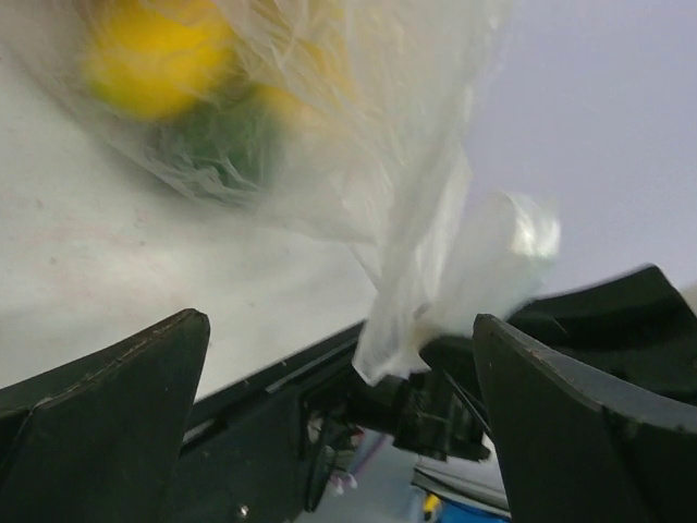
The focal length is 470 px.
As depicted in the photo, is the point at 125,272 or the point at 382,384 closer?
the point at 125,272

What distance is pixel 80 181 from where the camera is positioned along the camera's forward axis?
234 millimetres

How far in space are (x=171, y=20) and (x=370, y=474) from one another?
1.900ft

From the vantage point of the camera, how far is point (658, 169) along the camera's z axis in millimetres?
618

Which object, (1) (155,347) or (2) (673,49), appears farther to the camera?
(2) (673,49)

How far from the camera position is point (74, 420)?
0.261ft

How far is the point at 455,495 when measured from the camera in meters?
0.78

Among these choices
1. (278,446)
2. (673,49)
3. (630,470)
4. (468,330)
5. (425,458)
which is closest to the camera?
(630,470)

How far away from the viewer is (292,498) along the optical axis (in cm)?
44.4

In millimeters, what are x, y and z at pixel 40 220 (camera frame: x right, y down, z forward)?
(-144, -19, 220)

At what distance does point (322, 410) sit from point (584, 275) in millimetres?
438

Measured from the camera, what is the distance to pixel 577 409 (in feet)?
0.25

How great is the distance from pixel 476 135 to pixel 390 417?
451 millimetres

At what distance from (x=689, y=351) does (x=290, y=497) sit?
1.202 ft

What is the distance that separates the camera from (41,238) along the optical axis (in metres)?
0.22

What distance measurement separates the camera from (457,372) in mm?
202

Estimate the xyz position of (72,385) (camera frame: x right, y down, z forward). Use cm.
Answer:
(-5.1, 2.3, 8.6)

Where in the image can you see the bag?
(330, 121)
